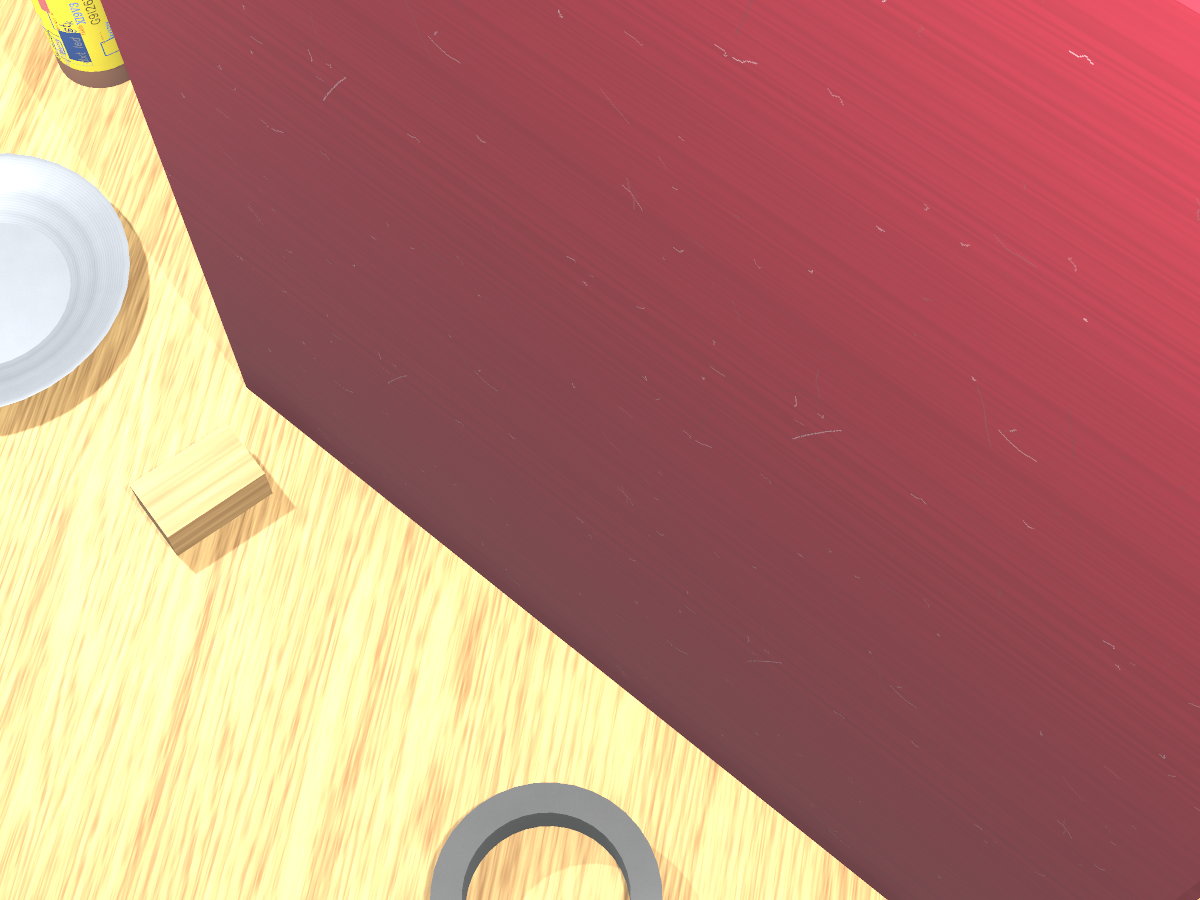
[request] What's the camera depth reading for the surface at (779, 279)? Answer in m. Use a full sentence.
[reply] From the lens, the surface at (779, 279) is about 0.477 metres away.
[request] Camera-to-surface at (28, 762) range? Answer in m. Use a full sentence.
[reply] The estimated depth of the surface at (28, 762) from the camera is 0.857 metres.
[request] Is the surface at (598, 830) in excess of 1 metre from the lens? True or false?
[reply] False
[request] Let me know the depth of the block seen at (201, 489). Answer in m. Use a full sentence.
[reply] Along the camera's viewing axis, the block seen at (201, 489) is 0.895 metres out.
